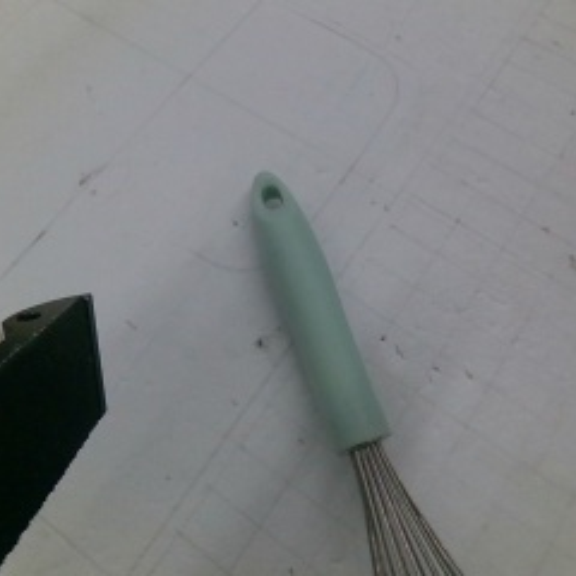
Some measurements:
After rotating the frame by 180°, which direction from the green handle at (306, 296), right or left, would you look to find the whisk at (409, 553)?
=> Left.
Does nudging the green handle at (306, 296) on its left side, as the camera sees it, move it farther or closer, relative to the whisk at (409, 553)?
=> Closer.
